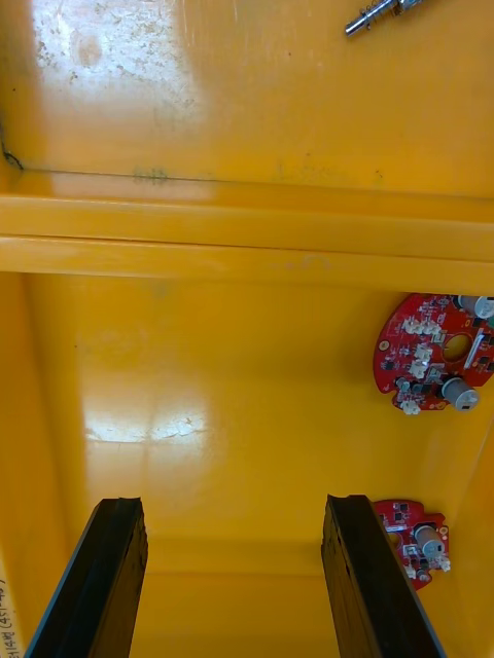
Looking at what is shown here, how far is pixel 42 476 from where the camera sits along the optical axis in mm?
276

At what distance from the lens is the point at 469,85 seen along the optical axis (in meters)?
0.197

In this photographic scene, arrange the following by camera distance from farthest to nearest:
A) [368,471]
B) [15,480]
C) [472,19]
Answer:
[368,471], [15,480], [472,19]

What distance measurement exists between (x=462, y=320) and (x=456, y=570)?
0.709 feet

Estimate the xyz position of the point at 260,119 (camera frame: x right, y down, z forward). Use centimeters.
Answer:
(1.2, -10.0, 20.2)

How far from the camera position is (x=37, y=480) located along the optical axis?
27.0 centimetres

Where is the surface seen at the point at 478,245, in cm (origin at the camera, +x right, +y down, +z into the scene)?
(9.8, -3.0, 16.3)

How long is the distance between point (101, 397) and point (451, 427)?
0.240 metres

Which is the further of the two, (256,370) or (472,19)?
(256,370)

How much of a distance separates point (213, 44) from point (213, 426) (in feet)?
0.726

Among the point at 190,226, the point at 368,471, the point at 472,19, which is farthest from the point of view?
the point at 368,471

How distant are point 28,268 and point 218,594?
0.307 metres

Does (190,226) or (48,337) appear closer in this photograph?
(190,226)

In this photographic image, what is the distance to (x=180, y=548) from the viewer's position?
1.069 ft

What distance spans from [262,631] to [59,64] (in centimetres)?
39.9

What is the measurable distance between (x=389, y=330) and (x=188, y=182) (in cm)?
13.8

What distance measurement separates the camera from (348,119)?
203 millimetres

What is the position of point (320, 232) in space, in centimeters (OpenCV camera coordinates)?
(3.3, -3.4, 16.0)

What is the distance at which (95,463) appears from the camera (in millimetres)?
290

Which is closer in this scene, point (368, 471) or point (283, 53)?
point (283, 53)

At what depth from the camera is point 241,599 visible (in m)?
0.328

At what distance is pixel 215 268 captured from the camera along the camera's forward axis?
16.5cm

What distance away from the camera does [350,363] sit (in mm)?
258
